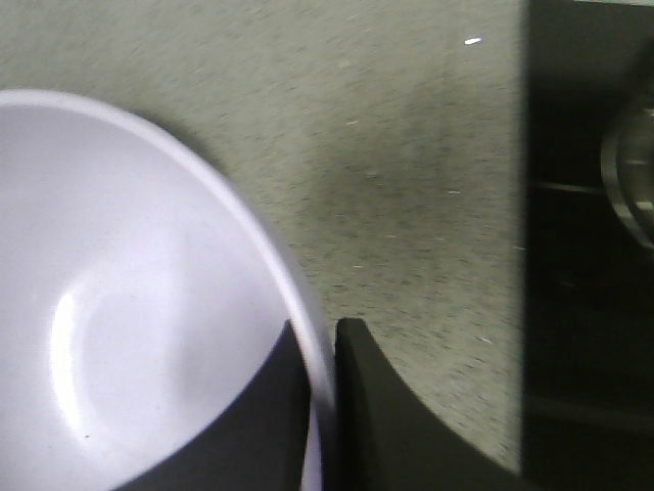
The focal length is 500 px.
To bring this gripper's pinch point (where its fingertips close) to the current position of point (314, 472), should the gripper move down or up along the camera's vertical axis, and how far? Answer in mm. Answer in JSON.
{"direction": "down", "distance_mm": 24}

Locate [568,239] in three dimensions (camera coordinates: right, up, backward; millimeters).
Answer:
(175, -8, -370)

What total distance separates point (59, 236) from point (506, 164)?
33.2 centimetres

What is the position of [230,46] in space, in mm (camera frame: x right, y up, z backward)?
(-90, 168, -465)

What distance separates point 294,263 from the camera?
108 mm

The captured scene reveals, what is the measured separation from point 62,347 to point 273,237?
0.099 metres

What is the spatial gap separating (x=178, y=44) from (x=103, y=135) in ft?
1.240

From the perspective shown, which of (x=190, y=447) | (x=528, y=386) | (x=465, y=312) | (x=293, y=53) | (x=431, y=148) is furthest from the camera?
(x=293, y=53)

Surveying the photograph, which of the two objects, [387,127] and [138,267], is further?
[387,127]

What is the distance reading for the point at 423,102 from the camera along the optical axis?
425mm

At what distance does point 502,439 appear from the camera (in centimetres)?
32.5

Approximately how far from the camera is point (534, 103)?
0.417 metres

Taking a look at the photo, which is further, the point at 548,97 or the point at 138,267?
the point at 548,97

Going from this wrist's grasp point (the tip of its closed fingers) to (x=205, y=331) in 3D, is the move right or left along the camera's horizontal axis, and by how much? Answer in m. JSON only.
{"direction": "left", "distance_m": 0.037}

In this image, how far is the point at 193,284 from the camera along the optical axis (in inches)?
6.09

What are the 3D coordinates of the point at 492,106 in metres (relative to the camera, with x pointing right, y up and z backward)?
(0.136, 0.101, -0.419)

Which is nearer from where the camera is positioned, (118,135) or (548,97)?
(118,135)

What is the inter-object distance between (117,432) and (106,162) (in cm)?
8.2

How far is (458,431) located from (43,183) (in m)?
0.286

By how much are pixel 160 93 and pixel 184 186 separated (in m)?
0.345

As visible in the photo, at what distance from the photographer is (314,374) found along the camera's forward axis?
9.6 centimetres

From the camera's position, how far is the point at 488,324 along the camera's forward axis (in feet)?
1.157

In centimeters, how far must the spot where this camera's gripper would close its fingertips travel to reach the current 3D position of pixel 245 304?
3.6

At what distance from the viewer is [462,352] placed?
0.347 metres

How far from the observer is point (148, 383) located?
15.9 cm

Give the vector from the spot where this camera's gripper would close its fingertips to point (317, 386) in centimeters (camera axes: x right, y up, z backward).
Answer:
(-0.2, 0.0, 2.3)

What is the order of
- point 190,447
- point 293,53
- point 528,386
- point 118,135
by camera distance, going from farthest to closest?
point 293,53
point 528,386
point 118,135
point 190,447
